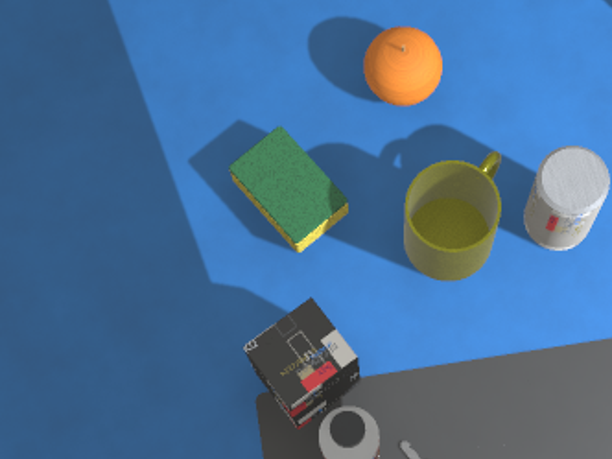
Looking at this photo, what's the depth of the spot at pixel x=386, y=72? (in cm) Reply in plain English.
The spot at pixel x=386, y=72 sits about 129.1 cm away.

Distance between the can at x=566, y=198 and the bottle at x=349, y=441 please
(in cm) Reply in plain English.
I get 29.6 cm.

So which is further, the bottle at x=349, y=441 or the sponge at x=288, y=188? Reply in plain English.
The sponge.

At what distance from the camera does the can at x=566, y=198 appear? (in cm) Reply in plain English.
Maybe 118.3 cm.

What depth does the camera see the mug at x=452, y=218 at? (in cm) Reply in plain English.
The mug at x=452, y=218 sits about 130.7 cm away.

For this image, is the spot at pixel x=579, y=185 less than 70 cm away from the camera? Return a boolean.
false

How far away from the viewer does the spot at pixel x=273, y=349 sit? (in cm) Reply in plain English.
Looks like 115.5 cm.

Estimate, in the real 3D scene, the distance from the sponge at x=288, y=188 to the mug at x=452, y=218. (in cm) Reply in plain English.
I get 16.4 cm.

